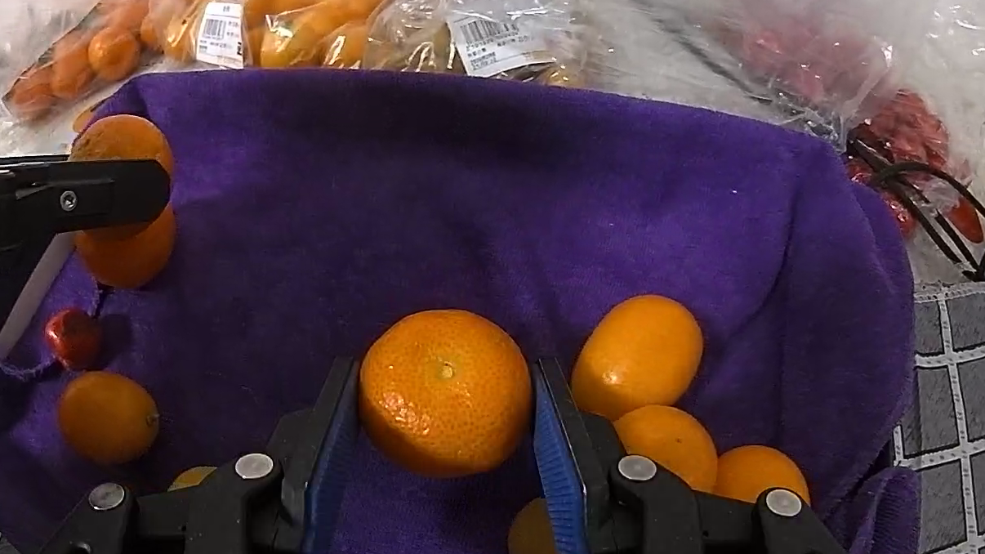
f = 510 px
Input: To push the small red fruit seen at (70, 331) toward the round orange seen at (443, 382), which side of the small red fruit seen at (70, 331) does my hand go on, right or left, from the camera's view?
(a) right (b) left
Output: (b) left
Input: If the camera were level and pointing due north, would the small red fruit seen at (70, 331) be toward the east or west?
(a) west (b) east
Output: (a) west
